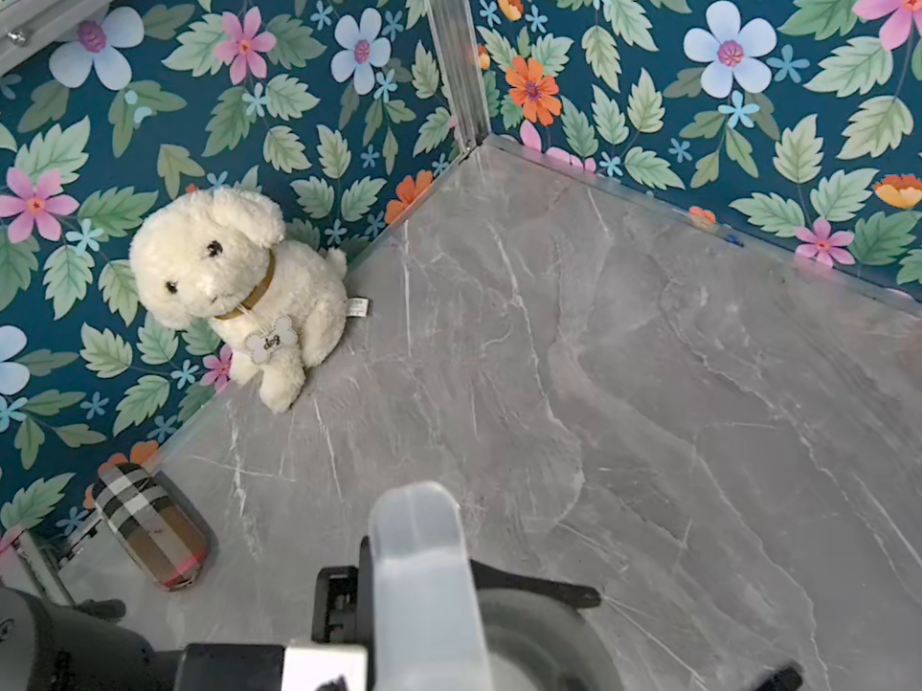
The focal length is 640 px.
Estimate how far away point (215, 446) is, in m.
0.71
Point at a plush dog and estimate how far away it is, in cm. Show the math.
Pixel: (216, 266)
Edges: (155, 213), (331, 350)
Apparent span = √((331 - 155)² + (350 - 213)²) = 223 px
Actual span ≈ 22.5 cm
Distance = focal length · actual span / apparent span = 640 · 22.5 / 223 = 64.6 cm
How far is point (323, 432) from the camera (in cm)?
68.9
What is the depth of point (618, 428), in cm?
61.5
